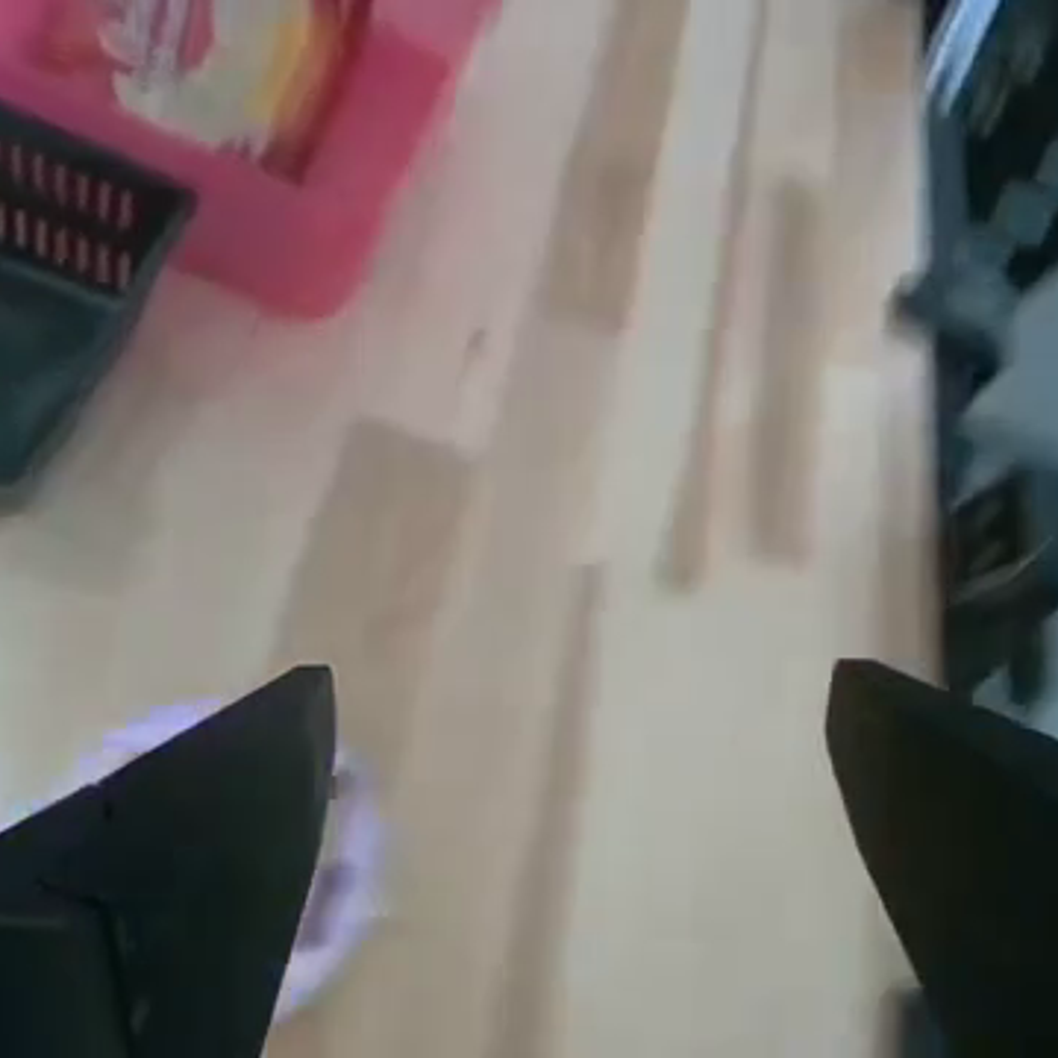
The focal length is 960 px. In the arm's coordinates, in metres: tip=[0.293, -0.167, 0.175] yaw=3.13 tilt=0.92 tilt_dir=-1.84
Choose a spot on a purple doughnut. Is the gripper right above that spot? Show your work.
Purple doughnut: at (351, 871)
Going straight down, the gripper lands at: (353, 916)
Error right in the picture ≈ -0.002 m
Error up in the picture ≈ 0.011 m
Picture right, in the arm's axes = (cos(yaw), sin(yaw)) = (cos(3.13), sin(3.13)) = (-1.000, 0.012)
Picture up, in the arm's axes = (-sin(yaw), cos(yaw)) = (-0.012, -1.000)
Move = error right * picture right + error up * picture up = -0.002 * (-1.000, 0.012) + 0.011 * (-0.012, -1.000) = (0.002, -0.011) m
New position = tip + move = (0.293, -0.167) + (0.002, -0.011) = (0.295, -0.178) m
Distance to move = sqrt(0.002^2 + (-0.011)^2) = 0.011 m
Lined up (within 0.02 m)? 0.011 < 0.02, so yes
